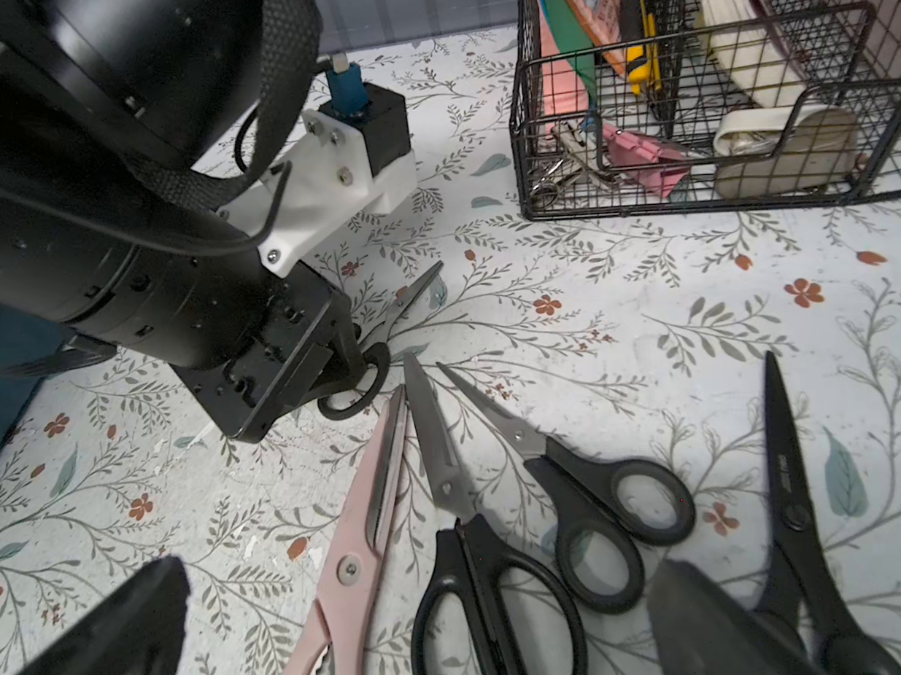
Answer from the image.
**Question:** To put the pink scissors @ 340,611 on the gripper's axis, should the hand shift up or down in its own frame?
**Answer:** down

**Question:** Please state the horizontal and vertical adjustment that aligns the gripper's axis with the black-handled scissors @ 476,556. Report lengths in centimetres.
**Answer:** 2.2 cm to the right and 9.8 cm down

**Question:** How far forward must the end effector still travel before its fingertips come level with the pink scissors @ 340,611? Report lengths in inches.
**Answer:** about 2.9 in

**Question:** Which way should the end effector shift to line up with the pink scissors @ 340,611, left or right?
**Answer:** left

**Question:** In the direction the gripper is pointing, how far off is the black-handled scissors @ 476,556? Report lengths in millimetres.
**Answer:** about 83 mm

